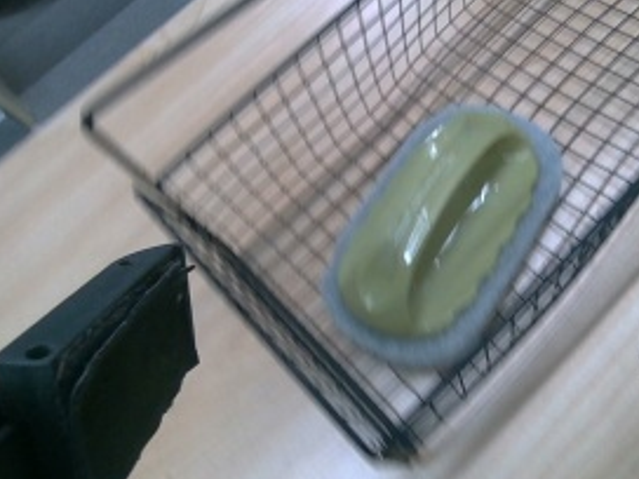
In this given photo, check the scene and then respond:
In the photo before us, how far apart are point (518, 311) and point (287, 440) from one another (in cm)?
12.1

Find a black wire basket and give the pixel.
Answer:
(628,24)

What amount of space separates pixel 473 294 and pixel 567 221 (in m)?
0.066

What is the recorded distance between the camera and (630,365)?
0.669 feet

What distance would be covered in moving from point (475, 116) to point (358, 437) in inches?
6.08

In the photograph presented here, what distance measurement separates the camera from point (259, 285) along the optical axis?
27.2cm

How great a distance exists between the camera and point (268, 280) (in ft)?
0.896

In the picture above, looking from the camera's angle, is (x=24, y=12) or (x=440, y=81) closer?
(x=440, y=81)

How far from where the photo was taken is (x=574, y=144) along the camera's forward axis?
25.0cm

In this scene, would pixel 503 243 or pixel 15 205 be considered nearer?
pixel 503 243

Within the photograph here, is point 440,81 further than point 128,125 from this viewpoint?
No

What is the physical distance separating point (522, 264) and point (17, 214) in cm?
32.1

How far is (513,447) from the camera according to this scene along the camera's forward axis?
0.206 m

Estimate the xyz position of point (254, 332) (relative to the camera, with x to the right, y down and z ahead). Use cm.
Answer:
(-3.2, 4.7, 26.1)

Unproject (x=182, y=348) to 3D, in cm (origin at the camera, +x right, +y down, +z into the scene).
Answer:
(-2.3, 1.8, 8.9)

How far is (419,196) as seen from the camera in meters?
0.211

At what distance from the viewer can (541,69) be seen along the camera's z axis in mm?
273

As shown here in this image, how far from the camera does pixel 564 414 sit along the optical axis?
0.205m
